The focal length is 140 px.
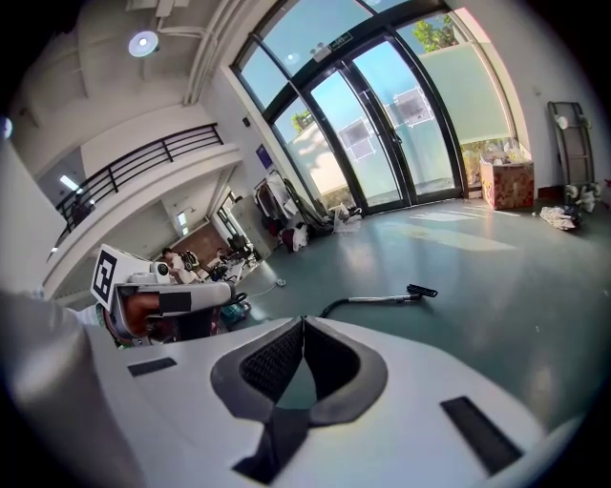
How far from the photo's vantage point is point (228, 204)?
16.825 ft

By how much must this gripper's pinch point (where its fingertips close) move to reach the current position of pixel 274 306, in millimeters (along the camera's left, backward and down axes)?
(333, -1484, 636)

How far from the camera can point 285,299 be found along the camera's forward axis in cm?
159.4

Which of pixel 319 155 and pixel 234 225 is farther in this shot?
pixel 234 225

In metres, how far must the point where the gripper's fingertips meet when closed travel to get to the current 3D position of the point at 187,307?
0.097

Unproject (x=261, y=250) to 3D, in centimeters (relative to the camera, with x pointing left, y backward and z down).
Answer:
(122.2, -405.1, 9.8)

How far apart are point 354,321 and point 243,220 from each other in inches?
141.43

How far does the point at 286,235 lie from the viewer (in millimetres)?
2768

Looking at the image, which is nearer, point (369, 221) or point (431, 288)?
point (431, 288)

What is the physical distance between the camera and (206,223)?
21.181ft

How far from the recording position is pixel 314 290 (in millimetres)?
1496

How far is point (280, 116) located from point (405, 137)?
2190mm

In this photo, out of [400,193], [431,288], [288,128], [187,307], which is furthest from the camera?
[288,128]

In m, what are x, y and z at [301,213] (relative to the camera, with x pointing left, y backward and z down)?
(0.051, -2.561, -0.605)

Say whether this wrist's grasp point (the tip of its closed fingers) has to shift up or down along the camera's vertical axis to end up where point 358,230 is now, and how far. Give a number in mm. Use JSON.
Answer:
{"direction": "up", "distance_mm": 310}

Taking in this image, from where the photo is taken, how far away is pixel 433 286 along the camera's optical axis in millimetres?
812

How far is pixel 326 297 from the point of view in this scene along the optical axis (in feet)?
4.334

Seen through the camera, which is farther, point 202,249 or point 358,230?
point 202,249

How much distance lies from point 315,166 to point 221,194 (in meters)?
3.621

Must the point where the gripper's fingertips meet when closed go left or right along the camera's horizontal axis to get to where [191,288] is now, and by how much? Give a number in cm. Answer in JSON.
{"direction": "left", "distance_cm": 9.4}

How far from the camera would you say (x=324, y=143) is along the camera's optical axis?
2111 mm

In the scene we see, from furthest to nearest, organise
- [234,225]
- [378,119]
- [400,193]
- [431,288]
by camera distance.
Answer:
1. [234,225]
2. [400,193]
3. [378,119]
4. [431,288]

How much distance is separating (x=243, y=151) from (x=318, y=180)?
179.9 centimetres

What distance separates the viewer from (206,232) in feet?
21.085

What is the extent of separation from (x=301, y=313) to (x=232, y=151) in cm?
348.8

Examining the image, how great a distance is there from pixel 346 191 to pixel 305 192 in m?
0.832

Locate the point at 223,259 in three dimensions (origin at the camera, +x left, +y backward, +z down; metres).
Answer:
(2.986, -5.020, 0.484)
